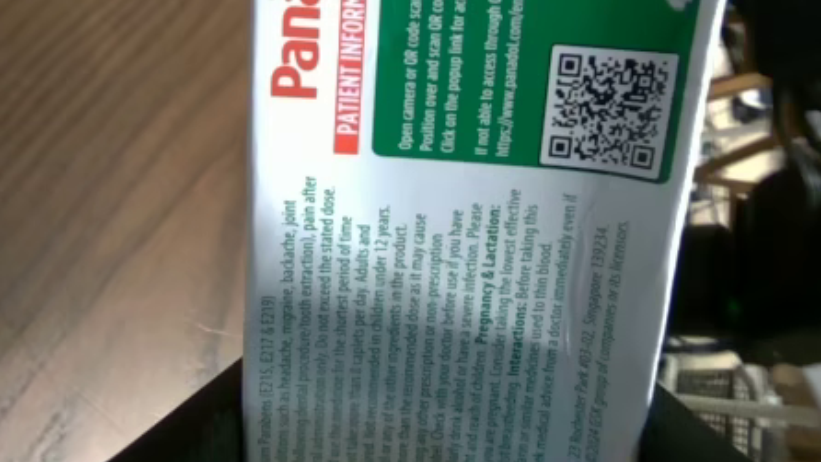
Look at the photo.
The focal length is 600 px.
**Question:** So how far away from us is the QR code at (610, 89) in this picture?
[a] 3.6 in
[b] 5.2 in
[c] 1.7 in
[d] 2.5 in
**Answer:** [d] 2.5 in

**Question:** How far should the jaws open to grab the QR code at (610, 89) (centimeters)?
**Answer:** 1.3 cm.

